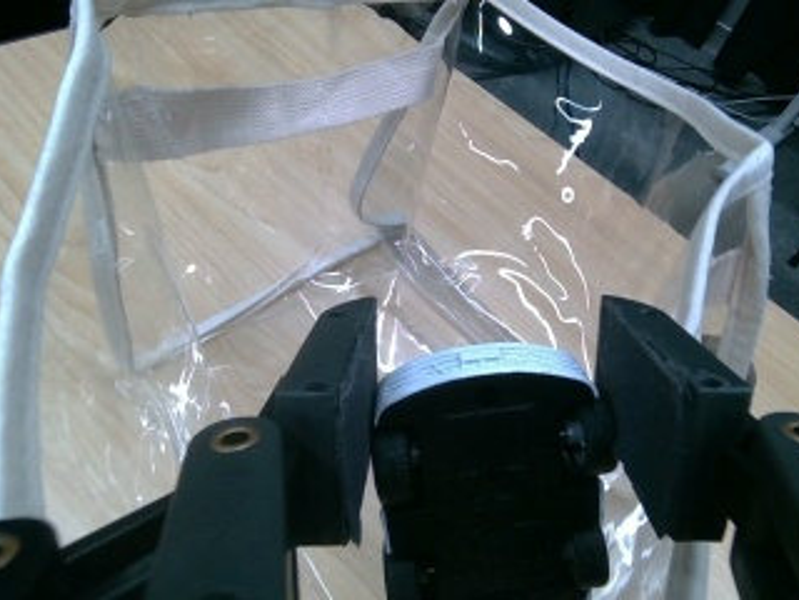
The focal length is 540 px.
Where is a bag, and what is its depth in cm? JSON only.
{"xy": [283, 171], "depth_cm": 39.1}
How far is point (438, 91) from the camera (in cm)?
28.1
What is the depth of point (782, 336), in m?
0.39
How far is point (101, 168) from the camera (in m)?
0.18
